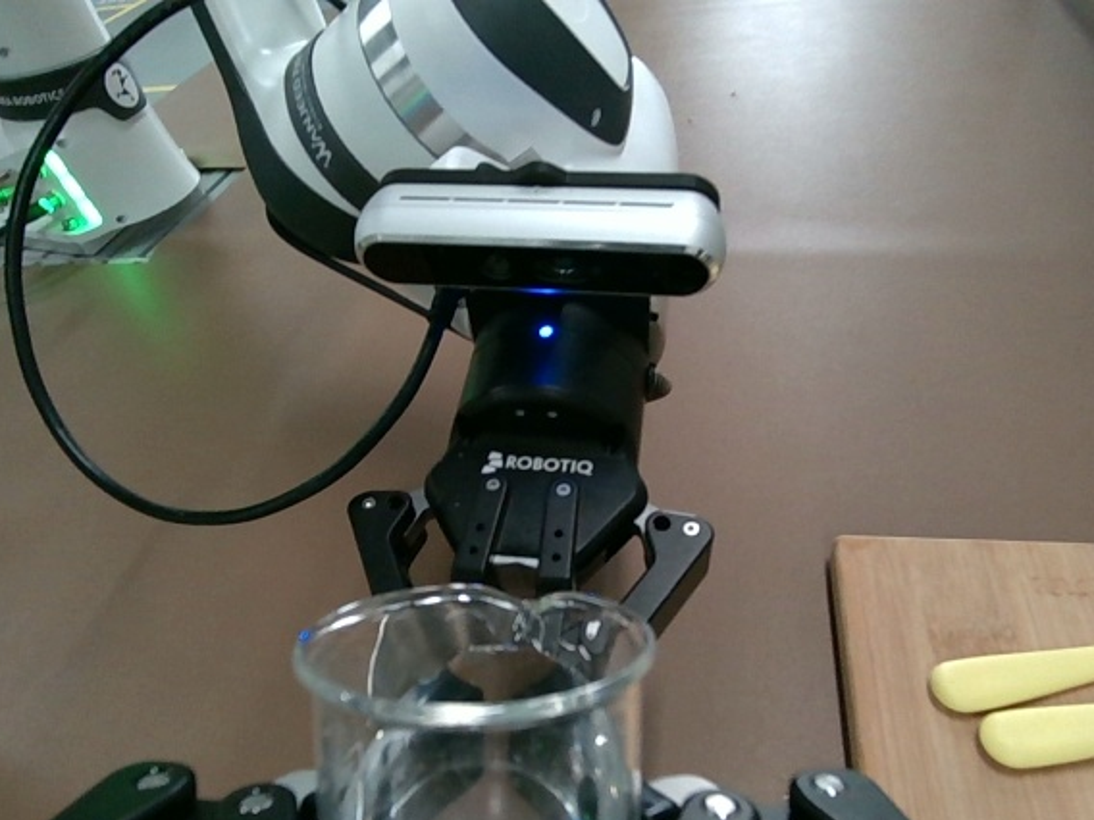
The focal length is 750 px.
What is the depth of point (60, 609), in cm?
42.3
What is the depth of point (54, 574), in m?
0.442
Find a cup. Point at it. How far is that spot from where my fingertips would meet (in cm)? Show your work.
Where the fingertips would meet: at (510, 736), depth ≈ 16.4 cm
Cup: at (480, 711), depth ≈ 11.2 cm
Forward = object depth − fingertip depth = 11.2 − 16.4 = -5.2 cm
Right of the fingertips ≈ -0.1 cm
Down from the fingertips ≈ -2.3 cm
Total distance = √(forward² + right² + down²) = √((-5.2)² + (-0.1)² + (-2.3)²) = 5.7 cm
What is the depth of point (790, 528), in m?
0.398
